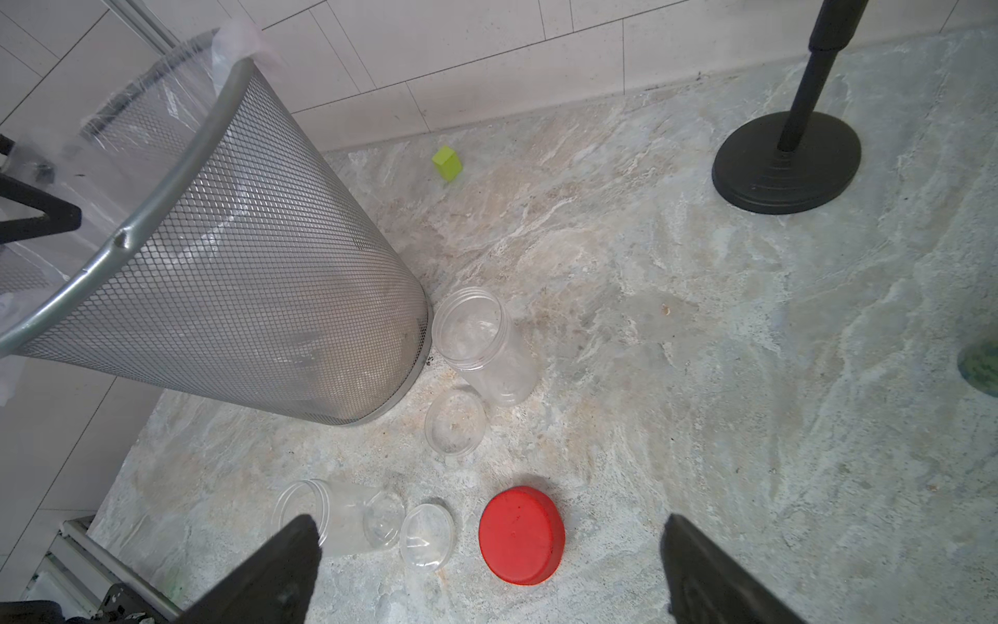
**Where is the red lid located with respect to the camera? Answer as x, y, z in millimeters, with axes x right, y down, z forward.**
[32, 154, 290]

